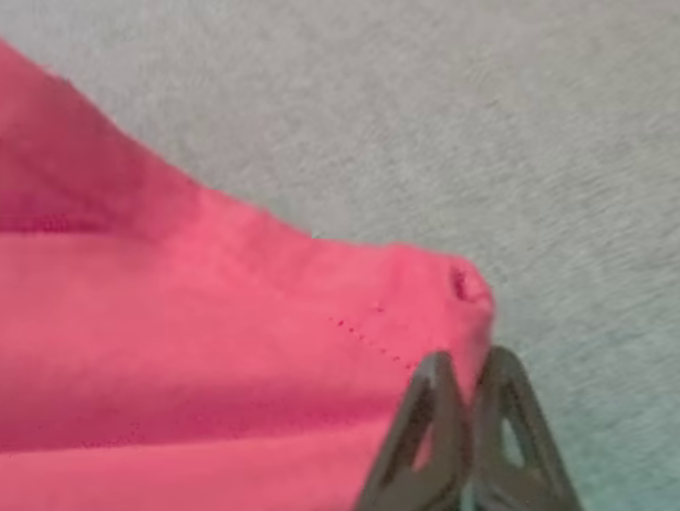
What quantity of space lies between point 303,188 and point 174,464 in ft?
0.253

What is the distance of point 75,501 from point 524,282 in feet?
0.292

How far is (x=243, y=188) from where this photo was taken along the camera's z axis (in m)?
0.179

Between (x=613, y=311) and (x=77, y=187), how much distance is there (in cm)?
11.0

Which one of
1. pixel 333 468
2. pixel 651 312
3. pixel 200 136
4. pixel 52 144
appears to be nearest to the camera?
pixel 333 468

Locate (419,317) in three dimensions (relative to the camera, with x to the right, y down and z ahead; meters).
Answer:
(0.014, 0.011, 0.130)

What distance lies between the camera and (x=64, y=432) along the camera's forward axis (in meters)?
0.132

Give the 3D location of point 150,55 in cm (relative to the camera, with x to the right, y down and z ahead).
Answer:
(-5.2, -5.5, 22.5)

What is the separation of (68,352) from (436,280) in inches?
2.50

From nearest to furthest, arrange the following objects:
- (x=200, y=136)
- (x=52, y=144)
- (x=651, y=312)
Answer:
(x=651, y=312)
(x=52, y=144)
(x=200, y=136)

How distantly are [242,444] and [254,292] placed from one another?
0.116 feet

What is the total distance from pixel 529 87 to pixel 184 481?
0.130 meters

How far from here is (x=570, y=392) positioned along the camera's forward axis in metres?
0.132

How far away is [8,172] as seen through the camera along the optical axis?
0.525 feet

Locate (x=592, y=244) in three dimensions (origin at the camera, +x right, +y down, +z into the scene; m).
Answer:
(0.053, -0.003, 0.154)

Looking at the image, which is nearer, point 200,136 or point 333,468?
point 333,468

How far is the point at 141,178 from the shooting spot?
165 mm

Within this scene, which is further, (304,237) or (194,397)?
(304,237)

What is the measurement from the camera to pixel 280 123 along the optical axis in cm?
19.4

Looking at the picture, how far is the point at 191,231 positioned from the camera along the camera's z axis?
6.30 inches

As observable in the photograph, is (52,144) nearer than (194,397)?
No

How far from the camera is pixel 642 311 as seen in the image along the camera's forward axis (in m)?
0.141

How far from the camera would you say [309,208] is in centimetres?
17.2
